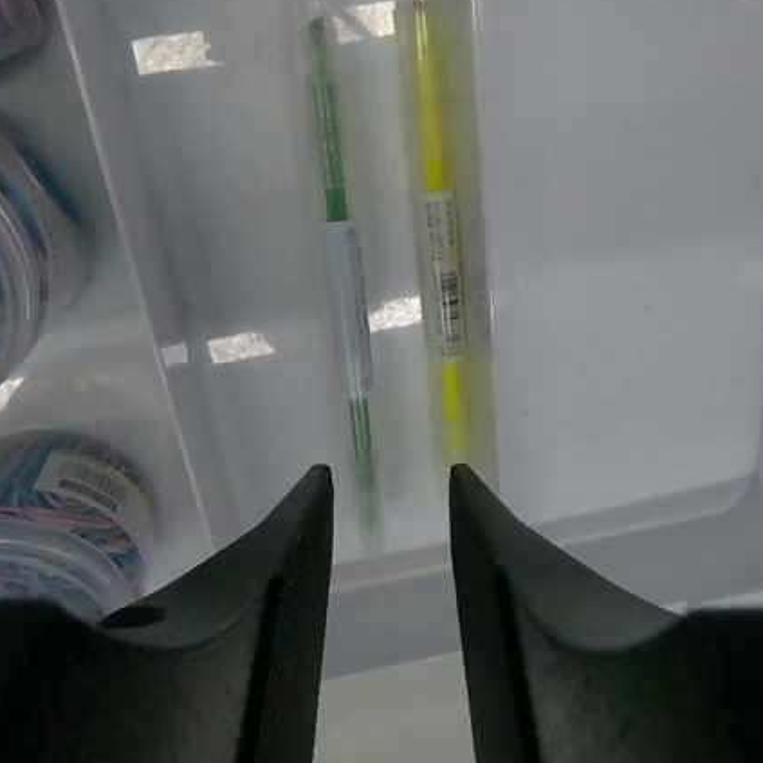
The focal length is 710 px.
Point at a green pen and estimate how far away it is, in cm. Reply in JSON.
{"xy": [341, 240], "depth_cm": 19.0}
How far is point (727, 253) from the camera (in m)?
0.22
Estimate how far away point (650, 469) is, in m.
0.24
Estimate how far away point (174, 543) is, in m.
0.22
